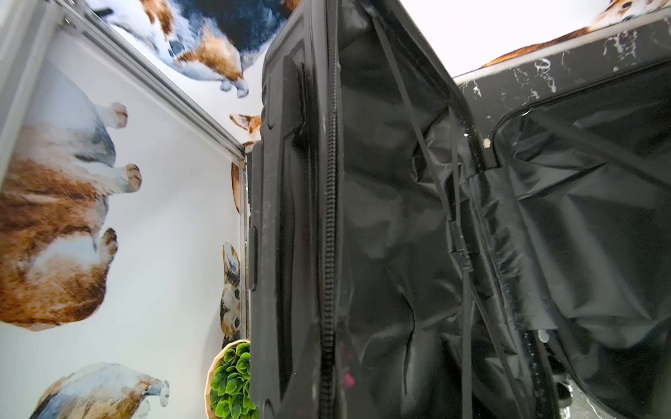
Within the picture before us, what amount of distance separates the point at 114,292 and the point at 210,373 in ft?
0.63

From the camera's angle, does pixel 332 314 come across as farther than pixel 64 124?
No

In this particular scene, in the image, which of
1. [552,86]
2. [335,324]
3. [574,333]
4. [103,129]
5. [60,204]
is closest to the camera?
[335,324]

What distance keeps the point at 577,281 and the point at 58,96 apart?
0.68 meters

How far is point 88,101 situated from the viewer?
1.178 feet

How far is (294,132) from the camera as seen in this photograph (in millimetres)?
115

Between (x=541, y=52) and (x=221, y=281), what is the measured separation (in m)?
0.85

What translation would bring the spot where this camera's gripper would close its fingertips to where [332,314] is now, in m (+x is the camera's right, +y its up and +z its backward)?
(0.001, 0.013, 0.009)

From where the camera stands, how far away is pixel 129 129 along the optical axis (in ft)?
1.35

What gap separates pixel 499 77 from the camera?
52.3cm

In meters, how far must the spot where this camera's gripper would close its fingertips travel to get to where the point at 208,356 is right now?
0.48

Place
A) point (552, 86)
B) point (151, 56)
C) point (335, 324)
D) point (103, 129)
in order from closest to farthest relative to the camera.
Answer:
point (335, 324), point (103, 129), point (151, 56), point (552, 86)

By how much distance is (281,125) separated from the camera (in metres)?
0.11

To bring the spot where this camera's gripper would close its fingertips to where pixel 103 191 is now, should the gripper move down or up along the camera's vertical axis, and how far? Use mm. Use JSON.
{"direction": "up", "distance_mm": 69}

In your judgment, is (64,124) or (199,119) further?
(199,119)

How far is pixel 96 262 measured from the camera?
12.59 inches

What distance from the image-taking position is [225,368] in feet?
1.30

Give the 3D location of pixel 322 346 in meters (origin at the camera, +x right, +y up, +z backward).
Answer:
(-0.002, -0.046, -0.081)

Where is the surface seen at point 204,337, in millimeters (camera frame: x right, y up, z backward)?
(-243, -242, -458)

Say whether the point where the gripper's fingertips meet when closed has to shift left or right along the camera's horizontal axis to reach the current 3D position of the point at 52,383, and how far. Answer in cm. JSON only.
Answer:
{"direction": "left", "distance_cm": 30.1}

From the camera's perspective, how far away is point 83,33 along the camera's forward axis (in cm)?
36.8

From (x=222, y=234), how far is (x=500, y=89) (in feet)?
2.32

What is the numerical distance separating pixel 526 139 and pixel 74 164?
0.59 meters

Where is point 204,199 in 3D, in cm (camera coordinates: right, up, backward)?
(-28.9, 1.2, -54.8)

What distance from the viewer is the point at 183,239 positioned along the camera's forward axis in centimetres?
46.7

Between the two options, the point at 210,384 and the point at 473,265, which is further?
the point at 210,384

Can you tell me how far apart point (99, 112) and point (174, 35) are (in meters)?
0.18
